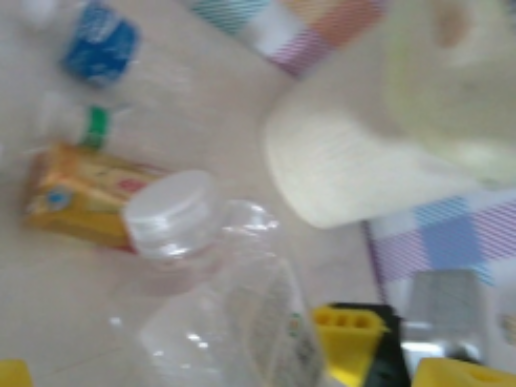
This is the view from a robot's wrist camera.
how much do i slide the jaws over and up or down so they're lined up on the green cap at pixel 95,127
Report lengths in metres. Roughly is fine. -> 0.10 meters left, then 0.02 meters up
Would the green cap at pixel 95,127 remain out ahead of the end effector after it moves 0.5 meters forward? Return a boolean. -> false
